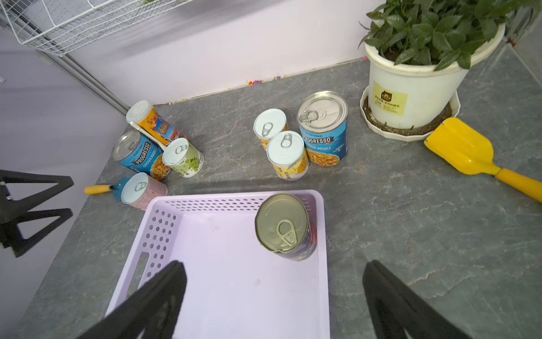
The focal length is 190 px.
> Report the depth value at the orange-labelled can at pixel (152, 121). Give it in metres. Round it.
0.45 metres
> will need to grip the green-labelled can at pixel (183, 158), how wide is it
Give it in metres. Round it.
0.09 metres
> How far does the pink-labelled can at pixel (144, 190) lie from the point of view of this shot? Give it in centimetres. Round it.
43 centimetres
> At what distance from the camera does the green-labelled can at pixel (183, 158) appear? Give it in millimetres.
444 millimetres
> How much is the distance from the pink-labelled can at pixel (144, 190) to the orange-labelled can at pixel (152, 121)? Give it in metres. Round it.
0.15 metres
